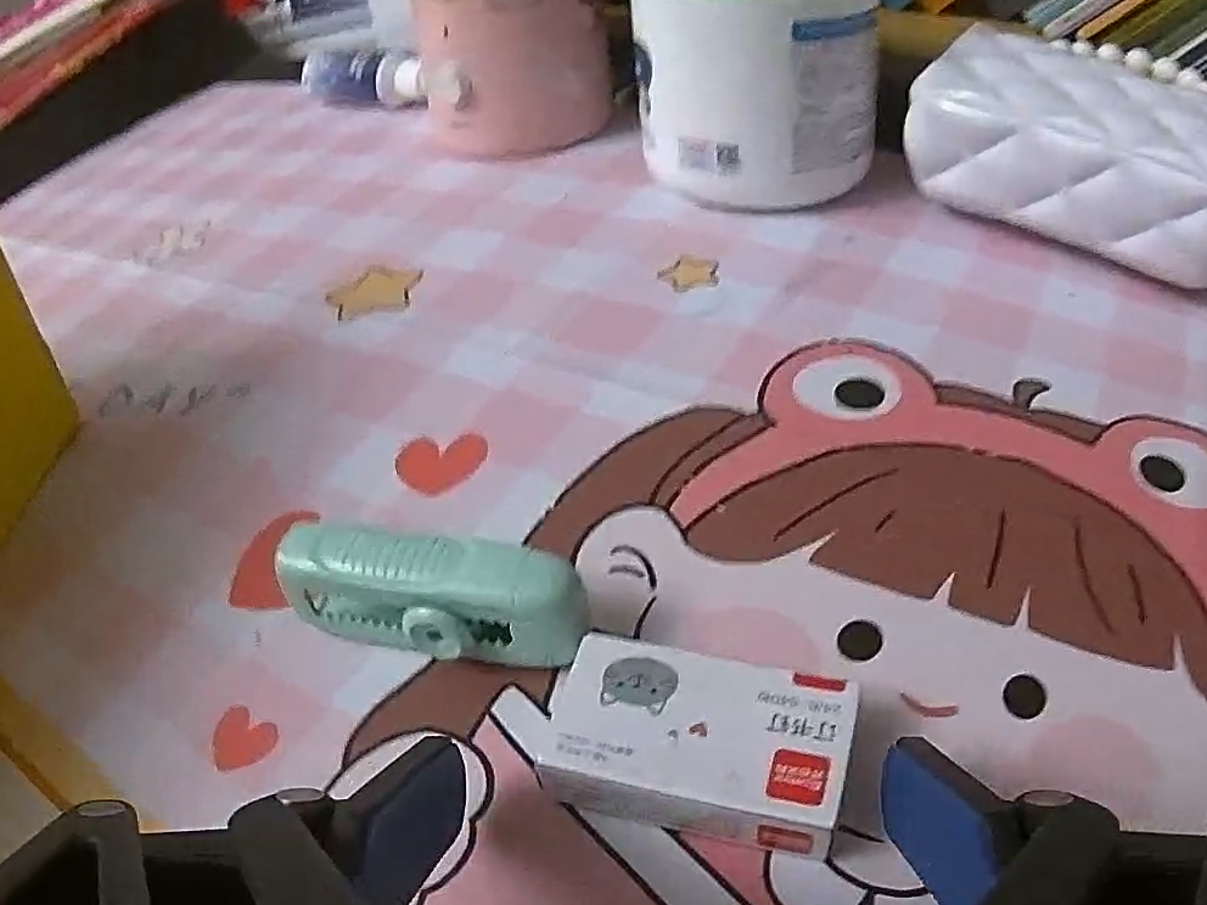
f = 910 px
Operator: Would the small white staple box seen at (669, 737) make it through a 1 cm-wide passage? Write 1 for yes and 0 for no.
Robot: 0
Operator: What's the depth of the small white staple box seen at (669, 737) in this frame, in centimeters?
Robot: 15.9 cm
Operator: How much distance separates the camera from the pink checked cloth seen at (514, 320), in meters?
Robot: 0.278 m
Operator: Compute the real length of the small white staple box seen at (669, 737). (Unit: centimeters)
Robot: 5.4 cm
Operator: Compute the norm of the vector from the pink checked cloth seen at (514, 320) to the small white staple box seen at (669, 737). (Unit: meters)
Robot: 0.165 m
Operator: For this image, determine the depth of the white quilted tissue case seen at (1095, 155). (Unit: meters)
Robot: 0.251 m
